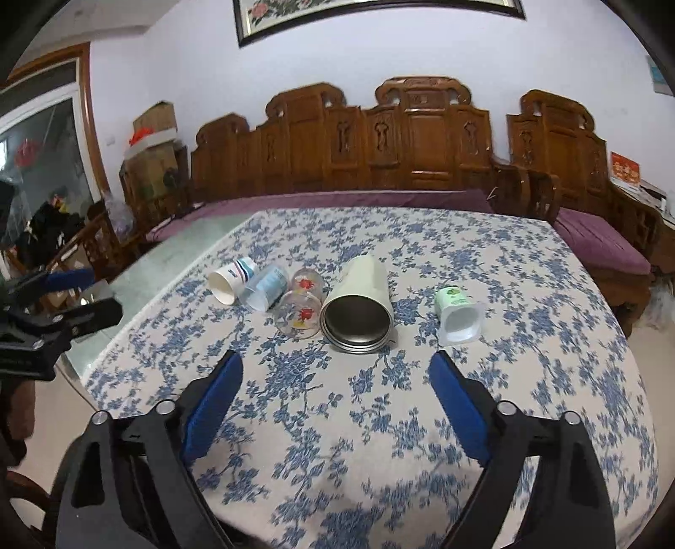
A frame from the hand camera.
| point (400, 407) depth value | 10.2 inches |
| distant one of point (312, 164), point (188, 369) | point (312, 164) |
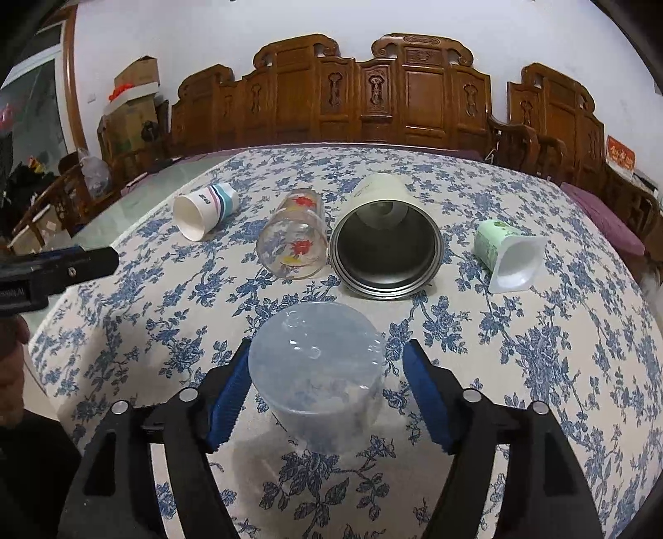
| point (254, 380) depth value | 3.5 inches |
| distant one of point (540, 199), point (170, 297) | point (540, 199) |
